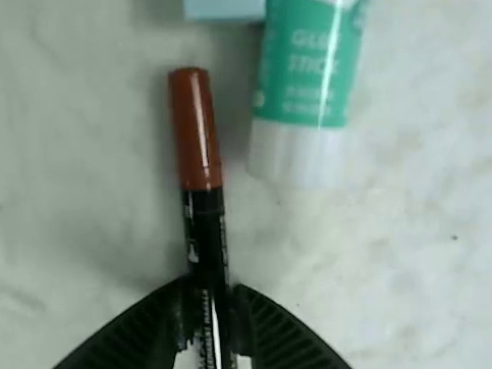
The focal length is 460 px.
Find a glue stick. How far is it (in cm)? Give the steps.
Position in the image: (308, 68)
Edge pixels: (259, 72), (352, 84)
Apparent size = sqrt((352 - 259)^2 + (84 - 72)^2) = 94 px
Physical size ≈ 2.1 cm
Depth = focal length * physical size / apparent size = 460 * 2.1 / 94 = 10.3 cm
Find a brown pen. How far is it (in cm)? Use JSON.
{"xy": [199, 172], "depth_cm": 12.0}
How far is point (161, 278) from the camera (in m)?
0.139
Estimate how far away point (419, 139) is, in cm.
12.0
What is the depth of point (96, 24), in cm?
11.4
